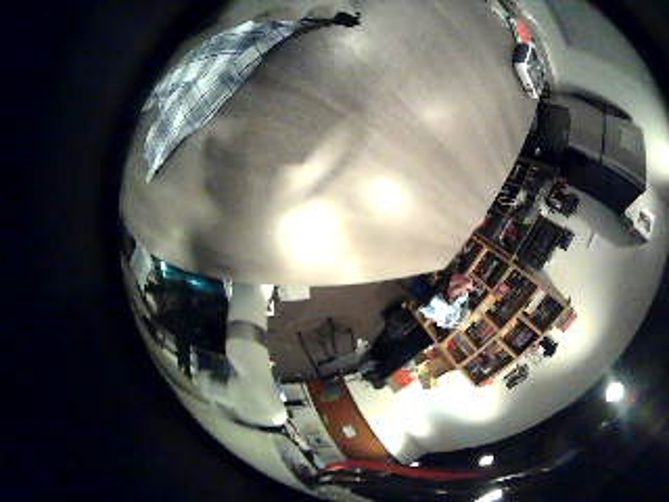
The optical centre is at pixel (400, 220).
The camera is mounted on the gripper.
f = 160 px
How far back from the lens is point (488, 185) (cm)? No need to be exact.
About 43 centimetres
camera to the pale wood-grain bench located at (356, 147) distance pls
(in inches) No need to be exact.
About 8 inches
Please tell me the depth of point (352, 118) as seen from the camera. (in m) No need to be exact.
About 0.18 metres
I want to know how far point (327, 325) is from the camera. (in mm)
About 1499 millimetres
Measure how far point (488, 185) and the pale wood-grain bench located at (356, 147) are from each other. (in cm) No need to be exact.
About 40 centimetres
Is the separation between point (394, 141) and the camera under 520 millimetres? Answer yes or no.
Yes
